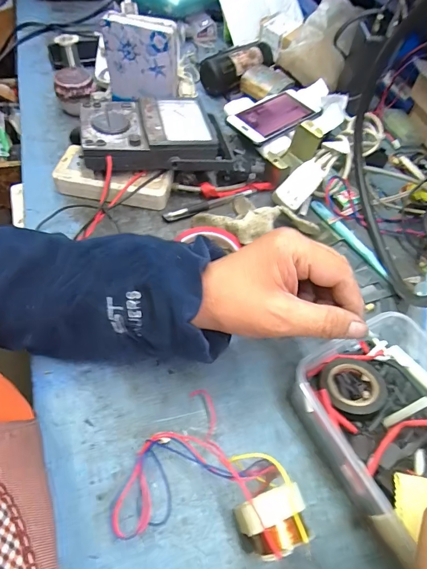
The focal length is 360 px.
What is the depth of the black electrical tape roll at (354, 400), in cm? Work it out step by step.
Edges: (319, 387), (386, 387)
True span across the view ≈ 6.0 cm
Span in pixels = 386 − 319 = 67 px
Depth = focal length × true span ÷ span in pixels = 360 × 6.0 ÷ 67 = 32.2 cm
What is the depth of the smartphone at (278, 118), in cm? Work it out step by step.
Edges: (226, 121), (319, 112)
True span across the view ≈ 14.6 cm
Span in pixels = √((319 − 226)² + (121 − 112)²) = 93 px
Depth = focal length × true span ÷ span in pixels = 360 × 14.6 ÷ 93 = 56.5 cm
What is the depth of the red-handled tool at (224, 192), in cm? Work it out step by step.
Edges: (173, 189), (274, 188)
True span across the view ≈ 13.9 cm
Span in pixels = √((274 − 173)² + (189 − 188)²) = 101 px
Depth = focal length × true span ÷ span in pixels = 360 × 13.9 ÷ 101 = 49.5 cm
